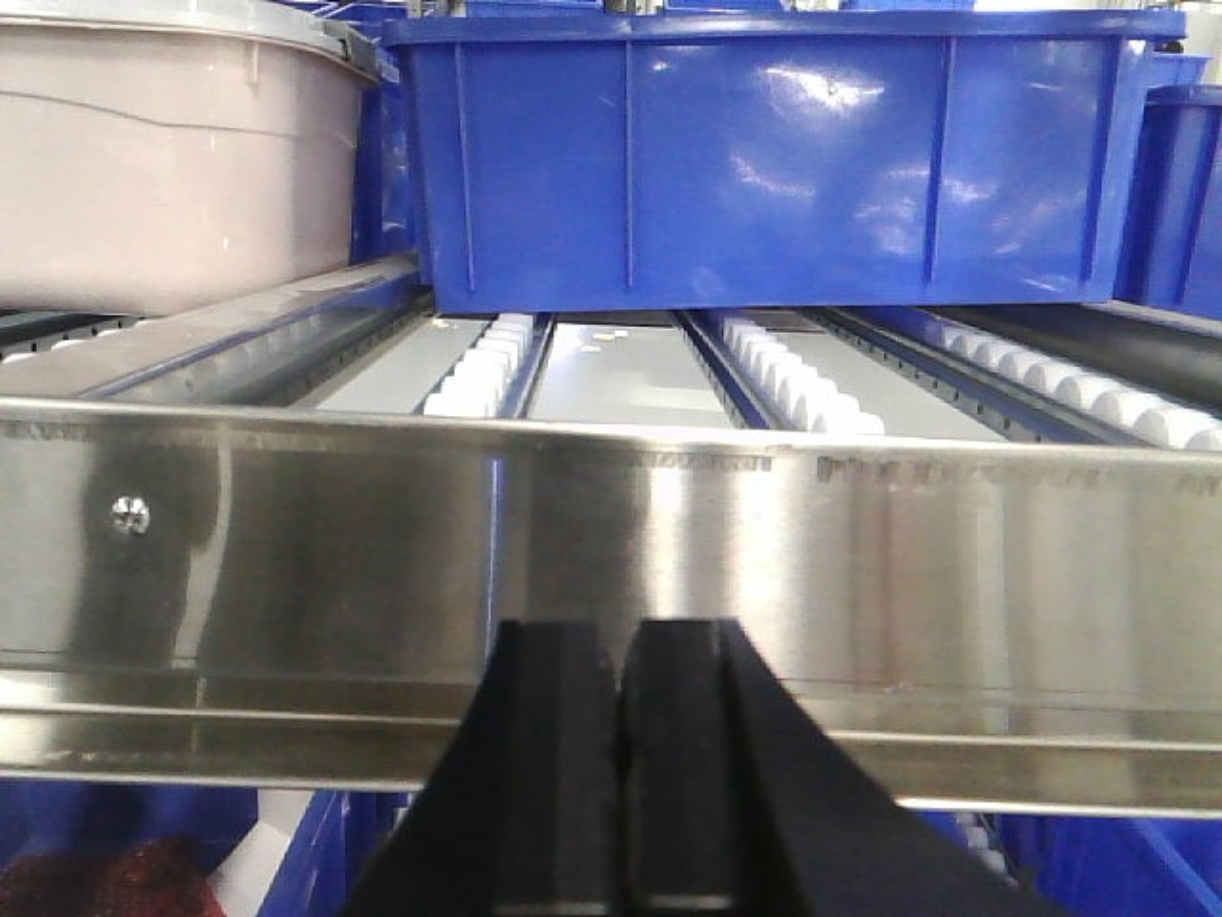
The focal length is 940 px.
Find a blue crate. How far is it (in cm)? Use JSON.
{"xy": [764, 161], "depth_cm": 57.4}
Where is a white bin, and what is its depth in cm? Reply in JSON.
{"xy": [182, 172], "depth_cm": 45.5}
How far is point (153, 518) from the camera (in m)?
0.214
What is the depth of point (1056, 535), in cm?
21.8
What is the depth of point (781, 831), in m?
0.072
